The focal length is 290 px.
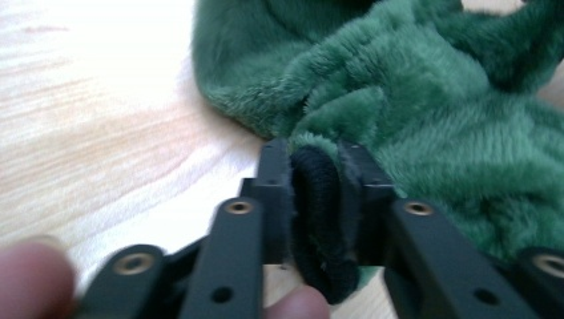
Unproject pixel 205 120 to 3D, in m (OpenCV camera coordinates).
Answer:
(-0.034, -0.017, 0.129)

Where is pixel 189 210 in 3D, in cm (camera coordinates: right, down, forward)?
(-3.4, 2.0, 10.9)

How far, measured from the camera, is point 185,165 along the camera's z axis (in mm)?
117

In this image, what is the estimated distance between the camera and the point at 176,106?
0.129 metres

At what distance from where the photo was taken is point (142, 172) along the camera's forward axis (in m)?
0.112

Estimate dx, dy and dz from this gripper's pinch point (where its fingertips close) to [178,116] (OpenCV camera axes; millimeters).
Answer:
(-56, -26, 15)

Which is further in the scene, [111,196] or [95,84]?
[95,84]

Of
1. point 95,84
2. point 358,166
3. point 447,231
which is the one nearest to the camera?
point 447,231

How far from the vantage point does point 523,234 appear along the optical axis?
0.090 m

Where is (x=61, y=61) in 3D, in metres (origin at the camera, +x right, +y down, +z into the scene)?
(-0.099, -0.044, 0.129)

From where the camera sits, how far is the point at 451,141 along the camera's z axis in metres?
0.111

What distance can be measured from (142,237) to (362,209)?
76 mm

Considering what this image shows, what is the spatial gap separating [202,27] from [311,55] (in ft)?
0.197

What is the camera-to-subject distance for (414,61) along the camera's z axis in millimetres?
116

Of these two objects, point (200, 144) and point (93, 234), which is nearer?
point (93, 234)

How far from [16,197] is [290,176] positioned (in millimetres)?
96

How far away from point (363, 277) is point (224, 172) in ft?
0.214

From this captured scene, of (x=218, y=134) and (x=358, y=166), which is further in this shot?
(x=218, y=134)

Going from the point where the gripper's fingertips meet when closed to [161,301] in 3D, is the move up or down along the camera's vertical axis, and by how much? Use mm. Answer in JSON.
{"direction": "down", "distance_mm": 22}

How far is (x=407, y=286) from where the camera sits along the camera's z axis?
0.064m

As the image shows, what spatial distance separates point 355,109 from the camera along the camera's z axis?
102 mm

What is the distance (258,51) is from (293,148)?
0.062 metres

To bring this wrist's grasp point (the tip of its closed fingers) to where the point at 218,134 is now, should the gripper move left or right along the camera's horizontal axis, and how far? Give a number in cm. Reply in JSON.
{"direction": "left", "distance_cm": 3.8}

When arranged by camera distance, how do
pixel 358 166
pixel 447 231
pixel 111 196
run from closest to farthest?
pixel 447 231
pixel 358 166
pixel 111 196

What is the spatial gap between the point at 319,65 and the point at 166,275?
0.086 meters

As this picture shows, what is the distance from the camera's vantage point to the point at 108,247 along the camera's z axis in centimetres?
9.8

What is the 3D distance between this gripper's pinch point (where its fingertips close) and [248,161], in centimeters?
2.7
